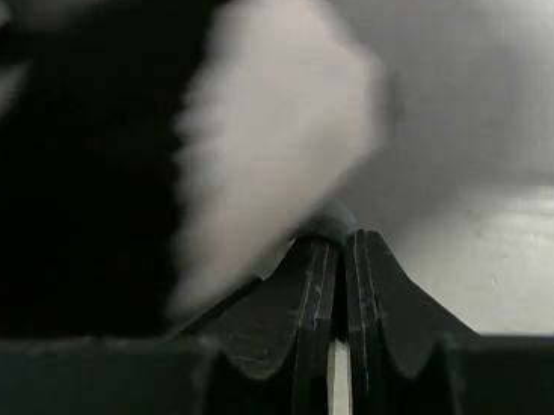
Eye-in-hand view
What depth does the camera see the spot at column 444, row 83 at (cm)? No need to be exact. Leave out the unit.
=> 16
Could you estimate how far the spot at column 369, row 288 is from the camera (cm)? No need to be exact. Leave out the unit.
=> 10
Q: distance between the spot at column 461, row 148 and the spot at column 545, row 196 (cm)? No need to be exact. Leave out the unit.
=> 3
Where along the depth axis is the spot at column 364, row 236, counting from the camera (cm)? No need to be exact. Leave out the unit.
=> 13
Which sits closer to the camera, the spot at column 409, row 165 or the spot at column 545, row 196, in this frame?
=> spot at column 545, row 196
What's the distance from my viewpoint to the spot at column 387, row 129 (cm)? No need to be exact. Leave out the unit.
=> 18
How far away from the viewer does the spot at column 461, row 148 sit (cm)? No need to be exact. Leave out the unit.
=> 17
